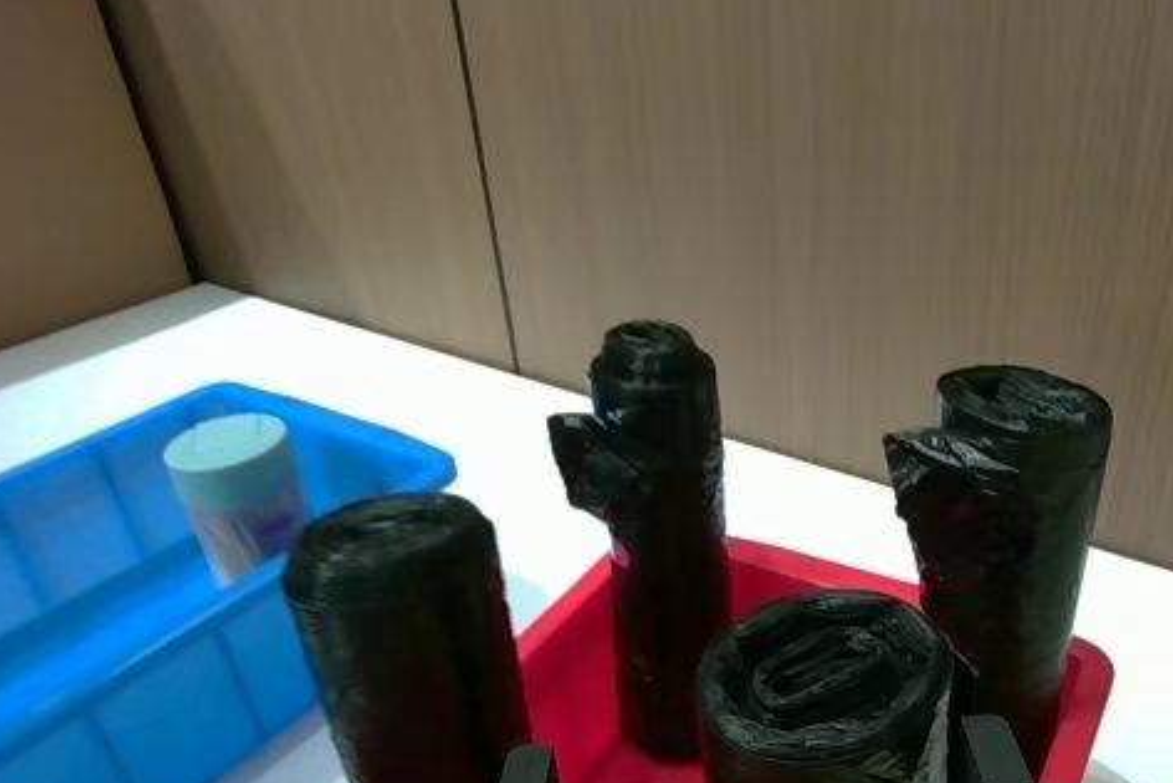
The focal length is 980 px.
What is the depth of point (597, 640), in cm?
34.9
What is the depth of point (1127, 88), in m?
0.377
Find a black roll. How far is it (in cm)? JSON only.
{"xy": [821, 704], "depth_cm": 16.9}
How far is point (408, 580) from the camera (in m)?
0.203
